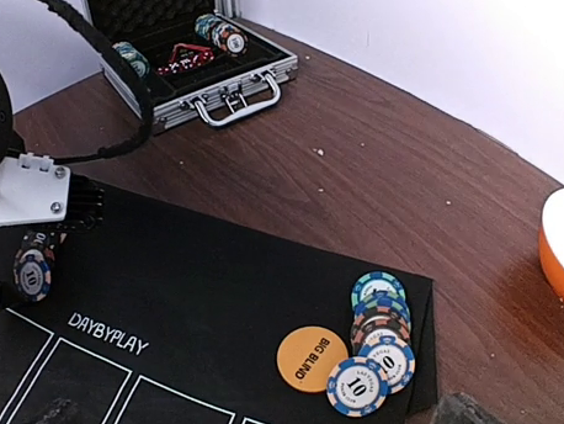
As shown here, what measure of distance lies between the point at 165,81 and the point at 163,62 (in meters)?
0.072

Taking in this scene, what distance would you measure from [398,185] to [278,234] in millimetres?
128

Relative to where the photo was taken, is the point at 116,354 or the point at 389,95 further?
the point at 389,95

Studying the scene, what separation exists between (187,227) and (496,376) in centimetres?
27.2

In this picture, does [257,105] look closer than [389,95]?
Yes

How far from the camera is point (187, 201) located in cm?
37.4

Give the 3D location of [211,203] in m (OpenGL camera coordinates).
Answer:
(-0.064, 0.007, -0.372)

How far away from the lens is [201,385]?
0.837ft

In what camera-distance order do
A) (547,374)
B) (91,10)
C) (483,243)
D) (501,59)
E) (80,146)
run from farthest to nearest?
(91,10) > (80,146) > (501,59) > (483,243) > (547,374)

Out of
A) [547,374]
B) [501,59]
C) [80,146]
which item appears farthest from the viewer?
[80,146]

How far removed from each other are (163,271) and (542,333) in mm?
306

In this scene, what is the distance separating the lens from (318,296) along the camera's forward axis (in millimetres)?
303

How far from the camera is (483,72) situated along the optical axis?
0.420 metres

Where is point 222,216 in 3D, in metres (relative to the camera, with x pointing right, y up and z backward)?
(-0.052, -0.004, -0.362)

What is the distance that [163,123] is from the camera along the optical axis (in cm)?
43.9

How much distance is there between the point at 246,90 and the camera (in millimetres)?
477

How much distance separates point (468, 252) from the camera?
1.096 ft

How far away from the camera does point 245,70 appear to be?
0.475 meters

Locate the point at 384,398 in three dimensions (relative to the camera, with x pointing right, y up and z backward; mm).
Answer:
(68, -121, -248)

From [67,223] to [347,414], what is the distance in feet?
0.694

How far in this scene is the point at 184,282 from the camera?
0.309m

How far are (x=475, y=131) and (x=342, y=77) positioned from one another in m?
0.186

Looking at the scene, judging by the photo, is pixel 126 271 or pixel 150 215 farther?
pixel 150 215
